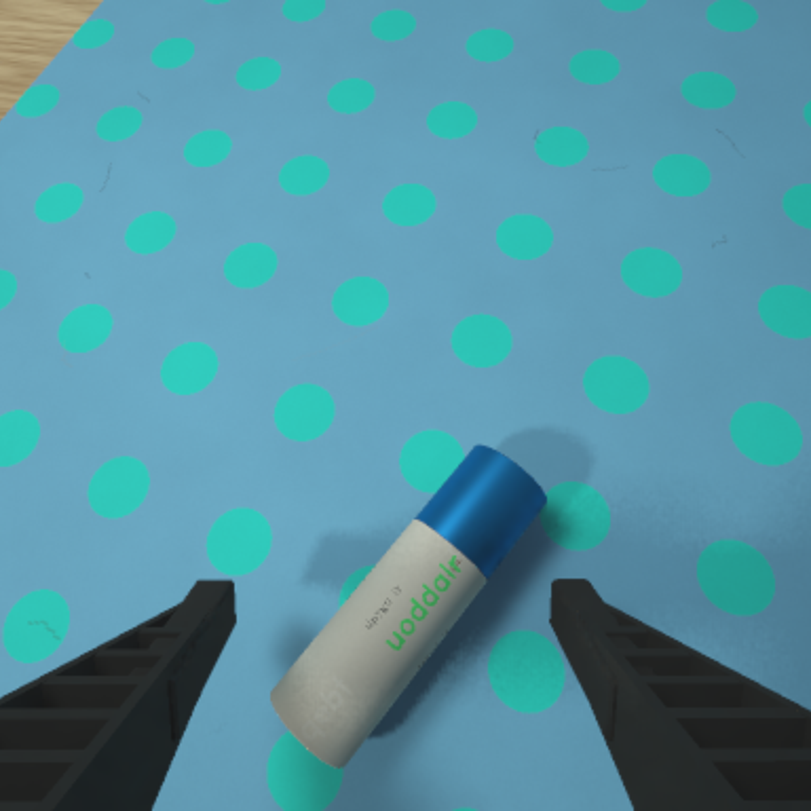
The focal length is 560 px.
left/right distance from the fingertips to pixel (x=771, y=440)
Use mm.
right: 95
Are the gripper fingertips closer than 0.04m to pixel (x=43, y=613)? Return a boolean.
false
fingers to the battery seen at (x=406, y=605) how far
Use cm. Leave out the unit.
0.4
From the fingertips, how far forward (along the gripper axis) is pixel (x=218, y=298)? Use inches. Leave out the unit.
2.6
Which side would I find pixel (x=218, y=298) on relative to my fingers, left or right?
left
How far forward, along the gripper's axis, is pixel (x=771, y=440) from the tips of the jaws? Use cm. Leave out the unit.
2.9
